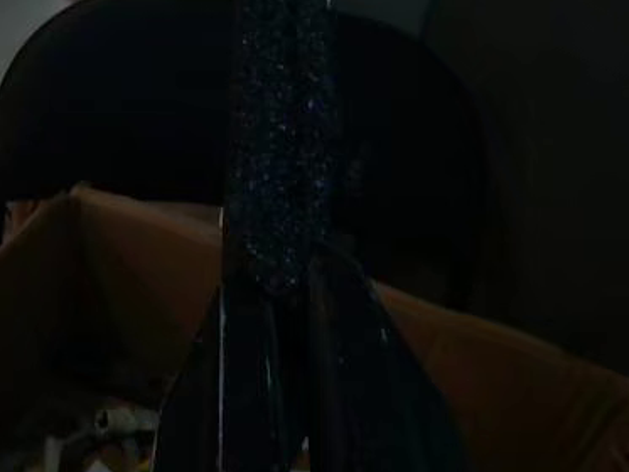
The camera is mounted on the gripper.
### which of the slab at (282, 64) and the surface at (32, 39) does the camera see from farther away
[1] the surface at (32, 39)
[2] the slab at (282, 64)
1

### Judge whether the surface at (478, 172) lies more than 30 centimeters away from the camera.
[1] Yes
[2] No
1

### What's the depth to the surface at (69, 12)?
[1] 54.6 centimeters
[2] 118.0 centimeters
1

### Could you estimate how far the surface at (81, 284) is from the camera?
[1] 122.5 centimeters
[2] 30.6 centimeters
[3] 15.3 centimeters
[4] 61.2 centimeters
4

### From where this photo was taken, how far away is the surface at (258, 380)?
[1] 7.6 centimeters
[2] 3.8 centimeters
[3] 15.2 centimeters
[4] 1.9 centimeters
1

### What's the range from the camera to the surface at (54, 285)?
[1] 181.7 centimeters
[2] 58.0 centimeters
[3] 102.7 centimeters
2

